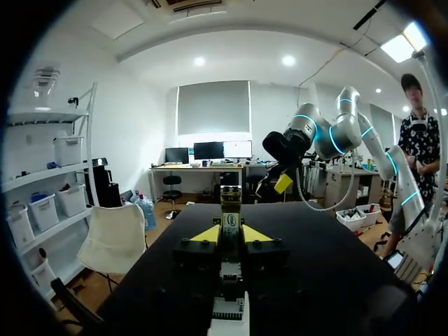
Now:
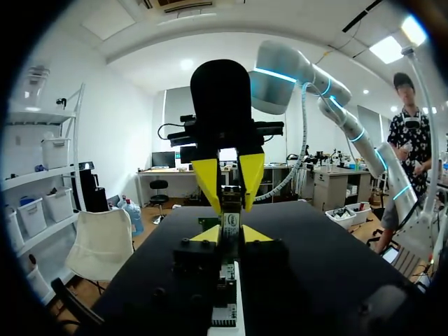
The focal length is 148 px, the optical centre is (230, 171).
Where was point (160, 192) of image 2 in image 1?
[173, 187]
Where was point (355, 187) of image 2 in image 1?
[366, 188]
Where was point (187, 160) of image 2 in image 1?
[200, 156]
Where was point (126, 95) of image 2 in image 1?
[139, 92]
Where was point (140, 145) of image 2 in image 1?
[153, 142]
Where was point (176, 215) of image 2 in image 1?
[190, 212]
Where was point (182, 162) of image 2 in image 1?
[195, 158]
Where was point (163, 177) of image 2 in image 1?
[176, 173]
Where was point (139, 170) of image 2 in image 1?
[153, 166]
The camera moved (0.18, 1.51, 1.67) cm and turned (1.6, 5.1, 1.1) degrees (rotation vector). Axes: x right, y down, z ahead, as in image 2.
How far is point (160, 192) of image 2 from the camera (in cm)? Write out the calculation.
Match in image 1: (173, 187)
Lens distortion: too large to triangulate
Depth ≈ 281.6 cm
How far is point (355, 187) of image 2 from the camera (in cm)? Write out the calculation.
Match in image 1: (366, 188)
Lens distortion: too large to triangulate
Depth ≈ 166.6 cm
